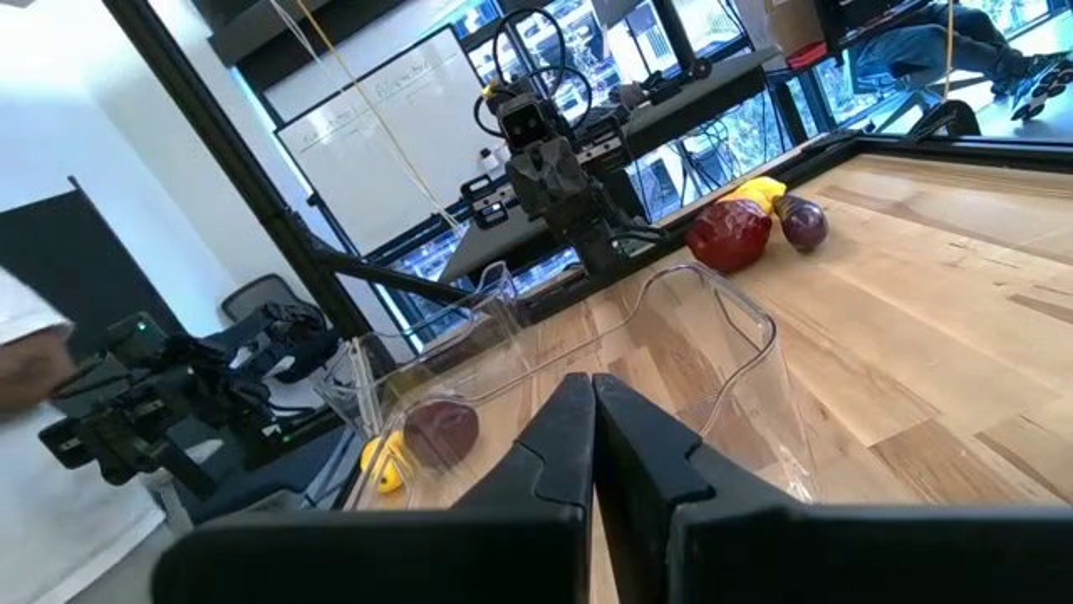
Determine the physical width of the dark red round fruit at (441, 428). approximately 70 millimetres
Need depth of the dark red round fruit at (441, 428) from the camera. approximately 522 millimetres
